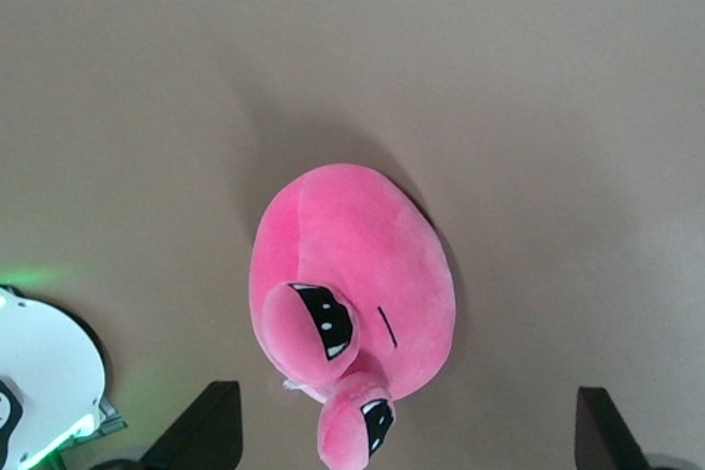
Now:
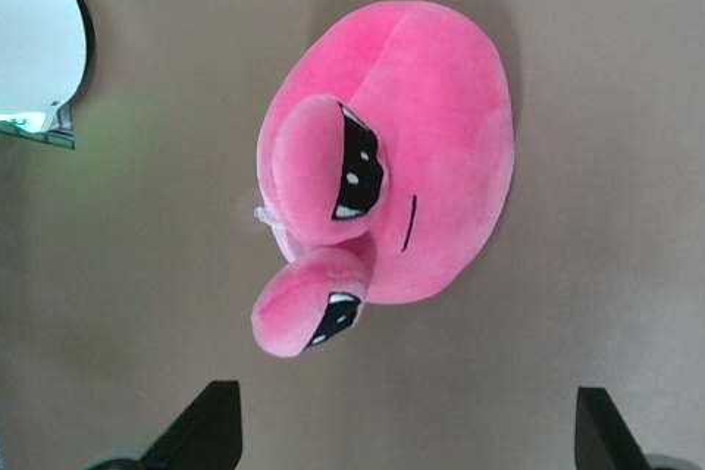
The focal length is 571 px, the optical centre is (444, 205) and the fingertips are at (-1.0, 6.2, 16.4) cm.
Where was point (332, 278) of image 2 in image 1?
[356, 396]
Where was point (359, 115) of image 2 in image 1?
[307, 281]
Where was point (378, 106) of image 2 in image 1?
[317, 266]
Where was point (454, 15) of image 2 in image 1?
[333, 168]
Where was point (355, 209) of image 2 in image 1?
[341, 344]
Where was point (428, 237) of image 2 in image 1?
[407, 327]
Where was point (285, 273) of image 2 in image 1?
[324, 413]
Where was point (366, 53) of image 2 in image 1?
[290, 235]
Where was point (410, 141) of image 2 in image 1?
[352, 274]
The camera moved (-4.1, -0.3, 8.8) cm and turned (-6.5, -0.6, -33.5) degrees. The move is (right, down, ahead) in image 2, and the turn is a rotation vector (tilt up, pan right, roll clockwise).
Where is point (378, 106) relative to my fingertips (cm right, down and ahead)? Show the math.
Same point in image 1: (317, 266)
Lens distortion: small
With the camera's turn undone = (317, 266) rotated by (6.5, 0.6, 33.5) degrees = (329, 126)
Shift in x = 329 - 378 = -49 px
Pixels from centre = 329 - 444 = -115 px
Depth = (focal length * move right - pixels from centre * move ahead) / shift = (571 * (-4.1) - (-115) * 8.8) / (-49) = (-2341.1 - (-1012)) / (-49) = -1329.1 / (-49) = 27.1 cm
Right of the camera = (x - centre x) * depth / focal length = (378 - 444) * 27.1 / 571 = -3.1 cm
Down from the camera = (y - centre y) * depth / focal length = (106 - 205) * 27.1 / 571 = -4.7 cm
From the fingertips = (right, down, depth) - fingertips = (-3.1, -4.7, 27.1) - (-1.0, 6.2, 16.4) = (-2.1, -10.9, 10.7) cm
Between the fingers? no
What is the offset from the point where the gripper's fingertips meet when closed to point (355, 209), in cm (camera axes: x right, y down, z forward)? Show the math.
Same point in image 1: (341, 344)
Lens distortion: small
With the camera's turn undone = (341, 344) rotated by (6.5, 0.6, 33.5) degrees = (308, 204)
Shift in x = 308 - 355 = -47 px
Pixels from centre = 308 - 444 = -136 px
Depth = (focal length * move right - pixels from centre * move ahead) / shift = (571 * (-4.1) - (-136) * 8.8) / (-47) = (-2341.1 - (-1196.8)) / (-47) = -1144.3 / (-47) = 24.3 cm
Right of the camera = (x - centre x) * depth / focal length = (355 - 444) * 24.3 / 571 = -3.8 cm
Down from the camera = (y - centre y) * depth / focal length = (209 - 205) * 24.3 / 571 = 0.2 cm
From the fingertips = (right, down, depth) - fingertips = (-3.8, 0.2, 24.3) - (-1.0, 6.2, 16.4) = (-2.8, -6.0, 7.9) cm
Between the fingers? no
